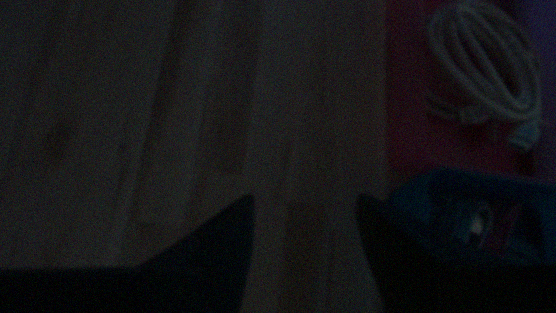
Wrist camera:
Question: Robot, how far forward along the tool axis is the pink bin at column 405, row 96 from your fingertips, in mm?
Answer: 180 mm

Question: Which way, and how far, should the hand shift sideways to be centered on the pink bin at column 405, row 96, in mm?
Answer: Right 107 mm

